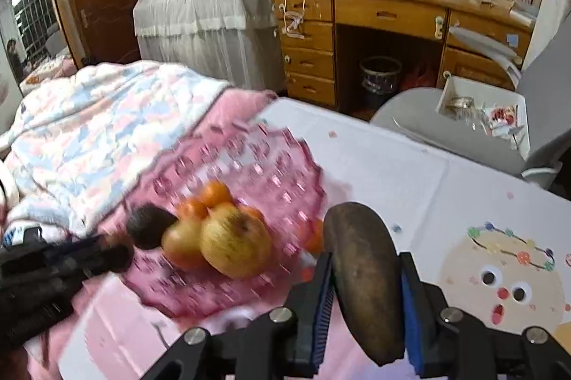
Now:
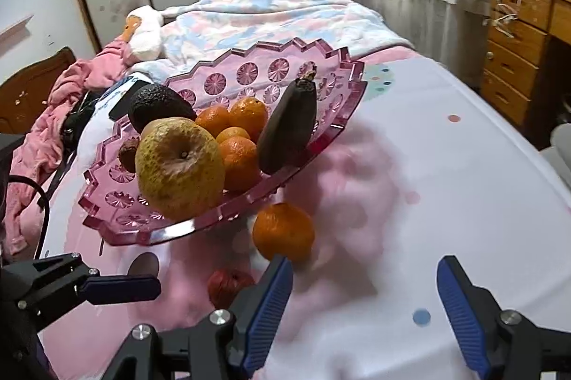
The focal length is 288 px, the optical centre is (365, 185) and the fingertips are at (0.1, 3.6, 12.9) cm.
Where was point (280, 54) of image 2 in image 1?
[204, 140]
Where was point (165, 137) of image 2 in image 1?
[231, 223]
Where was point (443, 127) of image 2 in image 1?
[329, 144]
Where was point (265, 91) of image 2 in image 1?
[206, 172]
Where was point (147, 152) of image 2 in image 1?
[226, 237]
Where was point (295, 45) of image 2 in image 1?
[214, 130]
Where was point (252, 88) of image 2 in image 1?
[195, 175]
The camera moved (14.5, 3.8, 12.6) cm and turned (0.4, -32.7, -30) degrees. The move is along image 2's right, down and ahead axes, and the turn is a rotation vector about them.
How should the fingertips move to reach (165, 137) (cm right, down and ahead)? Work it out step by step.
Match in image 1: (231, 223)
Lens distortion: too large to triangulate
Depth ≈ 14.8 cm
Right of the camera ≈ -12.6 cm
Down from the camera ≈ -3.1 cm
Offset = (right, down, depth) - fingertips = (-12.6, -3.1, 14.8) - (0.1, 3.6, 12.9) = (-12.7, -6.7, 1.9) cm
Would the fingertips close on that exact spot? no
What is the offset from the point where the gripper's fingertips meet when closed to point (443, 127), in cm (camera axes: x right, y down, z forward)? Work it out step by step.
Match in image 1: (329, 144)
Lens distortion: small
With the camera's turn undone = (329, 144) rotated by (-0.4, 32.7, 30) degrees = (524, 174)
Parallax in x = 524 - 443 = 81 px
Pixels from centre = 524 - 365 = 159 px
Depth = (focal length * move right - pixels from centre * move ahead) / parallax = (288 * 14.5 - 159 * 12.6) / 81 = (4176 - 2003.4) / 81 = 2172.6 / 81 = 26.8 cm
Right of the camera ≈ 7.5 cm
Down from the camera ≈ -5.7 cm
Offset = (right, down, depth) - fingertips = (7.5, -5.7, 26.8) - (0.1, 3.6, 12.9) = (7.4, -9.3, 13.9) cm
Would the fingertips close on that exact spot? no
